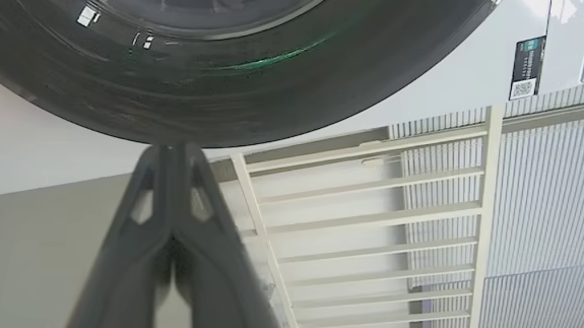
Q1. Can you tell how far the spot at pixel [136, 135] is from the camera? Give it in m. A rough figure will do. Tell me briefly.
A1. The spot at pixel [136, 135] appears at a camera distance of 0.43 metres.

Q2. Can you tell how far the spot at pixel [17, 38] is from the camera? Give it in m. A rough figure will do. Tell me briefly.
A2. The spot at pixel [17, 38] appears at a camera distance of 0.34 metres.

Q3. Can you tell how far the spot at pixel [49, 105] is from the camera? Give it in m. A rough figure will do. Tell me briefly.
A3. The spot at pixel [49, 105] appears at a camera distance of 0.39 metres.

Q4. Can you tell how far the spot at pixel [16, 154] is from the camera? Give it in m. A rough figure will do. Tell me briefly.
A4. The spot at pixel [16, 154] appears at a camera distance of 0.49 metres.

